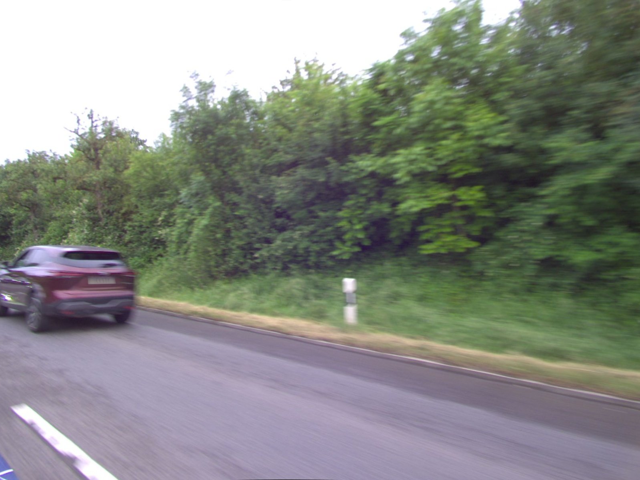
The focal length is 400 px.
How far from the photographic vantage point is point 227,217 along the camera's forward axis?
14.7 meters

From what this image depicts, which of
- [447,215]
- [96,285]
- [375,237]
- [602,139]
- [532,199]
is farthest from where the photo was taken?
[375,237]

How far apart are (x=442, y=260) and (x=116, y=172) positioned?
1664cm

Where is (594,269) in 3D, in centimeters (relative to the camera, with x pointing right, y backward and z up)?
(557, -862, -59)

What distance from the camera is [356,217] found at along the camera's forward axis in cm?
1187

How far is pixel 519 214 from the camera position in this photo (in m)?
10.3

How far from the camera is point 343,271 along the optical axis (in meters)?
12.5

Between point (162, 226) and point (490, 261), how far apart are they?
14049 mm

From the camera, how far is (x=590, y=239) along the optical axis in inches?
342

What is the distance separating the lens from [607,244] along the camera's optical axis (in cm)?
887

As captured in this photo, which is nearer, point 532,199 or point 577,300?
point 577,300

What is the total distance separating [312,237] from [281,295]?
212cm

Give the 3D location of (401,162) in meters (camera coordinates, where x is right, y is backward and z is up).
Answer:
(2.17, -10.88, 2.01)

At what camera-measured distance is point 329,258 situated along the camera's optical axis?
41.7ft

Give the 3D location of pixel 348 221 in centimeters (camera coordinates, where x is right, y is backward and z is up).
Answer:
(80, -1174, 54)

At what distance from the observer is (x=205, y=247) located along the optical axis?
44.6 ft

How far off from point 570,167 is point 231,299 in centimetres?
893

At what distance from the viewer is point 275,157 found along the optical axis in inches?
549

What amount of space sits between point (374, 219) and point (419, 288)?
2923 millimetres

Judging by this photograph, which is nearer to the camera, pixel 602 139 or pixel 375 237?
pixel 602 139

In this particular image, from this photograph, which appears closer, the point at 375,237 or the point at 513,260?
the point at 513,260

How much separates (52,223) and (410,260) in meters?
26.1

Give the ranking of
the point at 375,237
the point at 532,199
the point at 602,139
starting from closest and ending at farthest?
the point at 602,139 < the point at 532,199 < the point at 375,237
